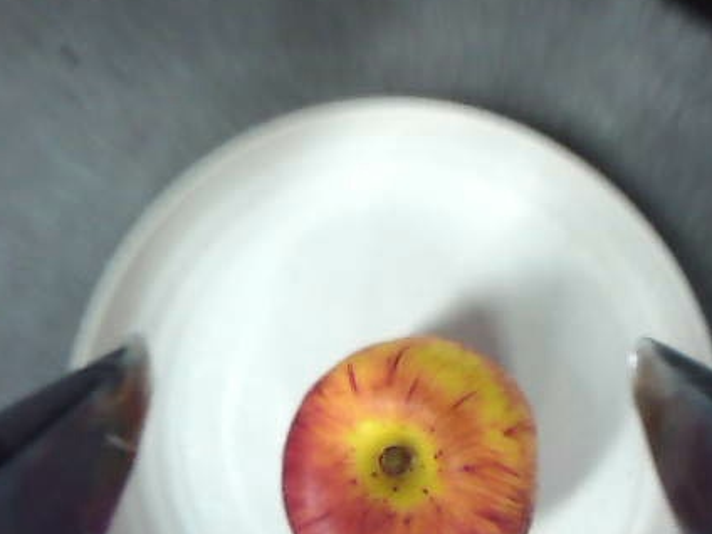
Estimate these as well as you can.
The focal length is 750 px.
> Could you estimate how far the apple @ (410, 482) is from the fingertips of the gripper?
6.4 centimetres away.
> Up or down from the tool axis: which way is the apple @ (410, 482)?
Go down.
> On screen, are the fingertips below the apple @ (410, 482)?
No.
